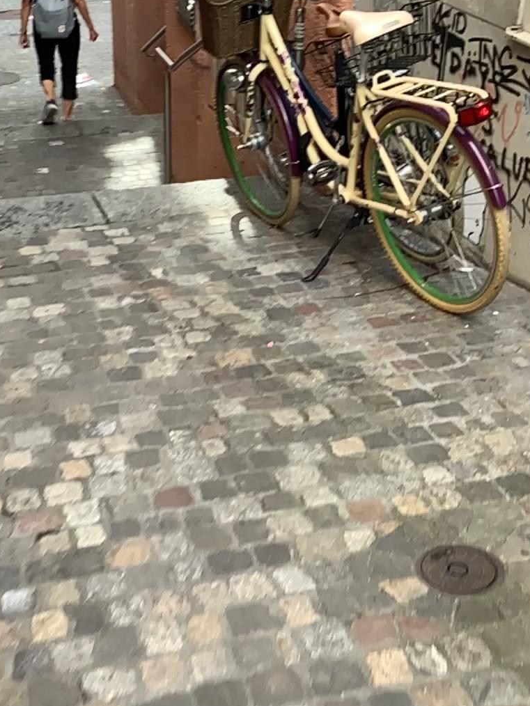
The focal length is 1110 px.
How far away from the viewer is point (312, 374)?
3.29 m

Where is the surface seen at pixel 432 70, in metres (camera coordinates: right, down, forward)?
(0.62, -1.04, 4.09)

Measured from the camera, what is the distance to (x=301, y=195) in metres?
4.48

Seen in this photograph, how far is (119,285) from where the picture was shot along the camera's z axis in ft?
13.0

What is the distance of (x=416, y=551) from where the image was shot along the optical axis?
2472 millimetres

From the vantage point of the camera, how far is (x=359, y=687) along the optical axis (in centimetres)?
208

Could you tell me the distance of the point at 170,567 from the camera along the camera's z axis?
8.01 feet

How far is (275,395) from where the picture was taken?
317 centimetres

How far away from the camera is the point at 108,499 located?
8.82ft

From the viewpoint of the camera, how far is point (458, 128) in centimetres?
335

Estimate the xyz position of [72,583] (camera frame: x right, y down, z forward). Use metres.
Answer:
(-0.41, 0.49, 2.39)

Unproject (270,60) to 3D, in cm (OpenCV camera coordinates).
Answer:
(2, -107, 405)
